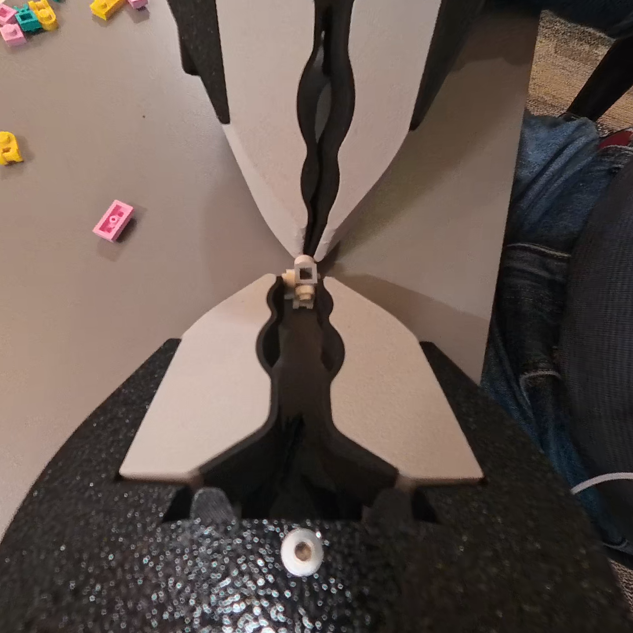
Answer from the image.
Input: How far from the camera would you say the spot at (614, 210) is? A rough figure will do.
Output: 22 cm, roughly.
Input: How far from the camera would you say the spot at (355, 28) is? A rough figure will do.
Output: 10 cm, roughly.
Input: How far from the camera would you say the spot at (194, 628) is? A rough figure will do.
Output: 4 cm, roughly.
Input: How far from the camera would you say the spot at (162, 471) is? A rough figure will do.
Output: 6 cm, roughly.
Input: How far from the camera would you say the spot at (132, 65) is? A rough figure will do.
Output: 16 cm, roughly.
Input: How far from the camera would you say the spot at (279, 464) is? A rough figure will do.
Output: 13 cm, roughly.
